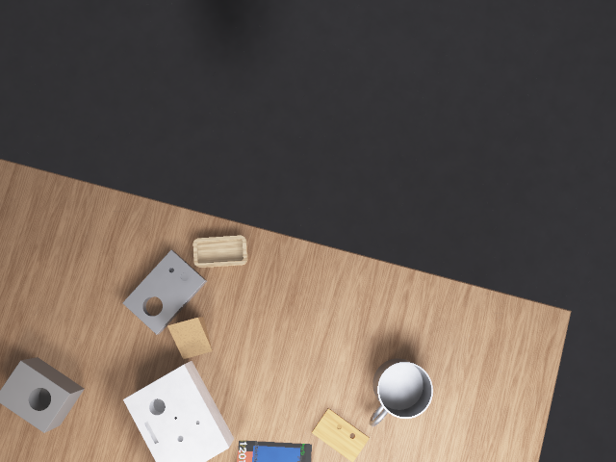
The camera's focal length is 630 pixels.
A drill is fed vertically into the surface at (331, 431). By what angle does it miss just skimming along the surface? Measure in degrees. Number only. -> 89
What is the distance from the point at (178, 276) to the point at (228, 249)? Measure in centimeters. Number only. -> 10
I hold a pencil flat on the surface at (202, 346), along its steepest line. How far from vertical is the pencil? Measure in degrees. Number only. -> 46
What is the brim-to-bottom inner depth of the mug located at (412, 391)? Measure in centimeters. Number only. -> 7
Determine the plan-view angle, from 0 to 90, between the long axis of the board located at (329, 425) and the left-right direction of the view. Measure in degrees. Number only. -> 35
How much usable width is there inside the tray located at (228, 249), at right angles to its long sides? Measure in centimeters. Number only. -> 4
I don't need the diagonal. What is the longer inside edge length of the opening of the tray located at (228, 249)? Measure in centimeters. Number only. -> 8
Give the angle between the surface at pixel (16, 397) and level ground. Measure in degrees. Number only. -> 0
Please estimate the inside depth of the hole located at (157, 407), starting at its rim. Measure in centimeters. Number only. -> 3
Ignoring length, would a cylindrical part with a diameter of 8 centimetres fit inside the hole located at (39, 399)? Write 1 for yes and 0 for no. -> 0
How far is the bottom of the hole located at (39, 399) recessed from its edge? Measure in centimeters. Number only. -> 4
